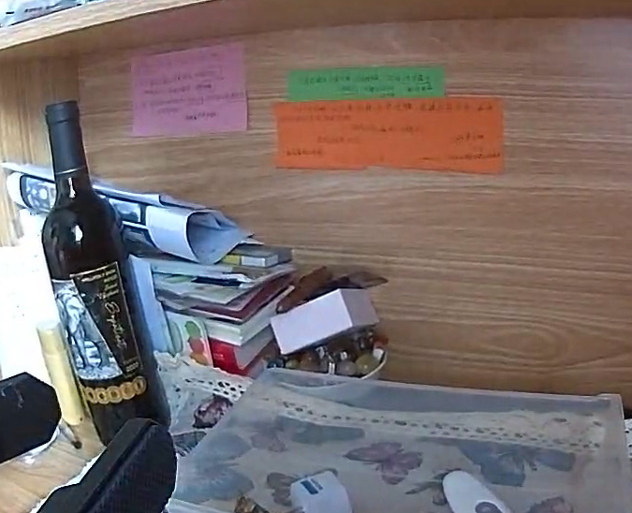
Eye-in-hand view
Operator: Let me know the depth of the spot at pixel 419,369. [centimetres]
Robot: 53.6
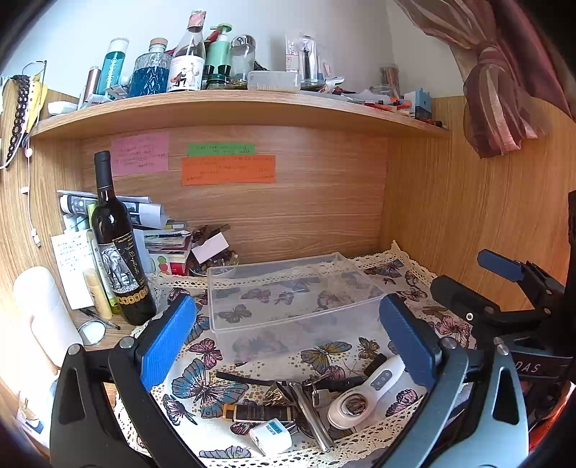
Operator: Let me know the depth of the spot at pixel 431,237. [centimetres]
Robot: 42.8
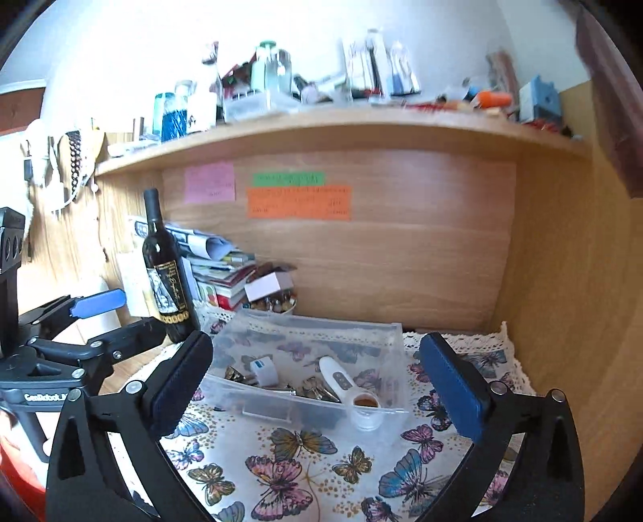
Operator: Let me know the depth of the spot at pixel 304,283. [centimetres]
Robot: 51.0
